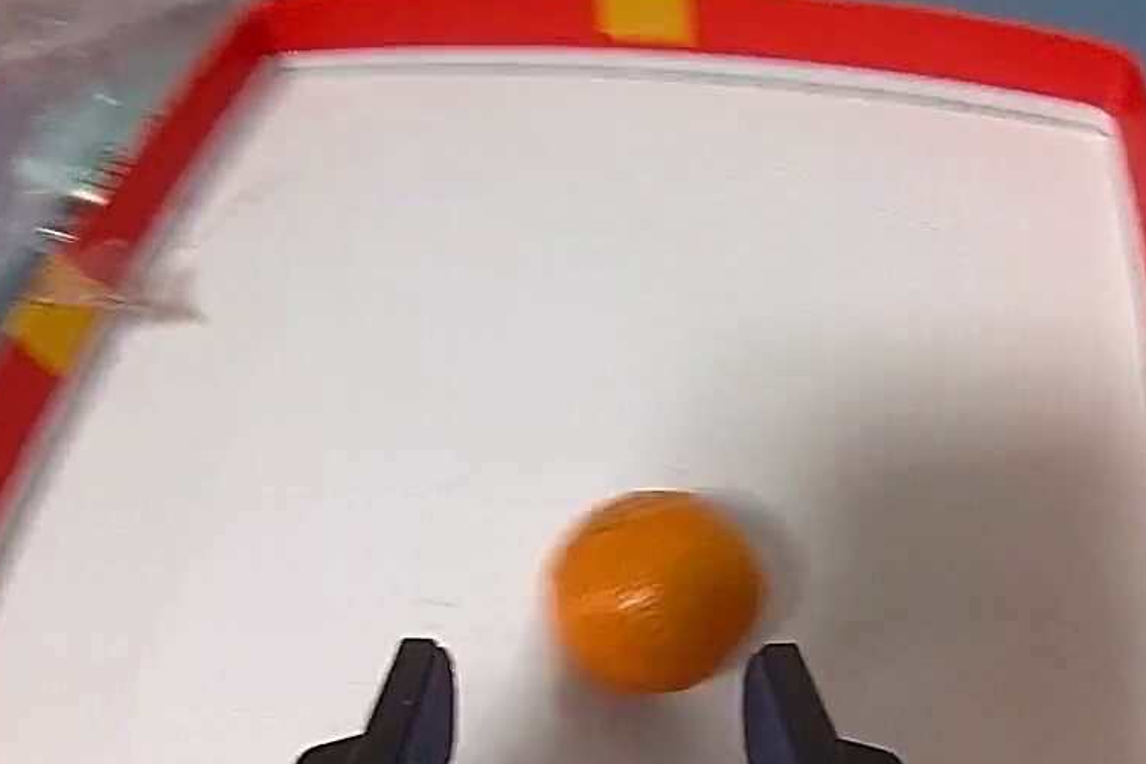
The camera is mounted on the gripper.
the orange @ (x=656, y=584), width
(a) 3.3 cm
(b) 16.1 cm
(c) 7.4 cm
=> (a)
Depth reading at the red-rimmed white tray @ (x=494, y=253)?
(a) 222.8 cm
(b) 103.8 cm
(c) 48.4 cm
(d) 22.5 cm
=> (d)
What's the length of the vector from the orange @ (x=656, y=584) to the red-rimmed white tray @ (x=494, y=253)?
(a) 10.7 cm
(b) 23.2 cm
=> (a)
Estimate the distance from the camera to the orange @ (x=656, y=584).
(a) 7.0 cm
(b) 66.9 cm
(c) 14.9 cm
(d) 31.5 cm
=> (c)
